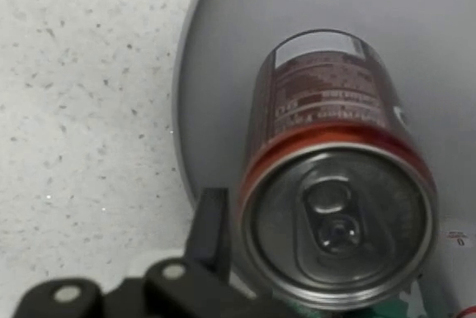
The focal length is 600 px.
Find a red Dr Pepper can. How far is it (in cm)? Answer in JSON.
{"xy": [336, 219], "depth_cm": 16.4}
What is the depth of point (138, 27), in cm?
24.6
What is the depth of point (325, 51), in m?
0.213
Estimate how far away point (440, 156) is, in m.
0.272
